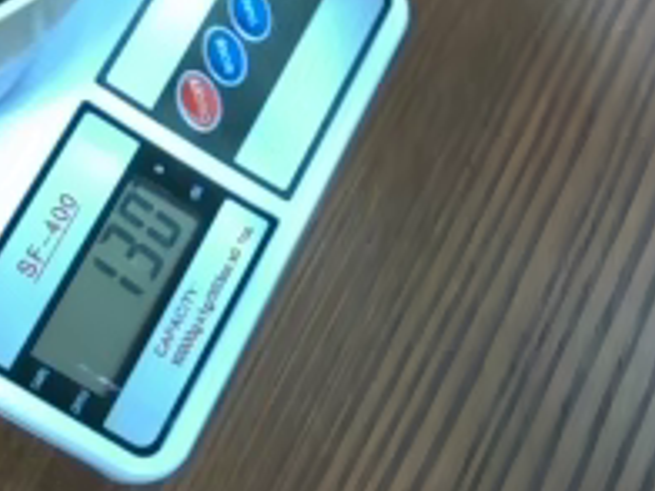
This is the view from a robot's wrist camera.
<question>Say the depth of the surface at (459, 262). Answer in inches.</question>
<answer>11.9 in.</answer>
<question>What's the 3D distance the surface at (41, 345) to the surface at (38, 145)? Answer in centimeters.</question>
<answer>4.8 cm.</answer>
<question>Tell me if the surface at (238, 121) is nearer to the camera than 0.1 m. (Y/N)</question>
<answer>N.</answer>
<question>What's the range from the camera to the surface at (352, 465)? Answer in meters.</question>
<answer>0.276 m.</answer>
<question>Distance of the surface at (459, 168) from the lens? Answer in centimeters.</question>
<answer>31.1 cm.</answer>
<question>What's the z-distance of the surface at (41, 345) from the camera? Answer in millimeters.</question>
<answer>239 mm.</answer>
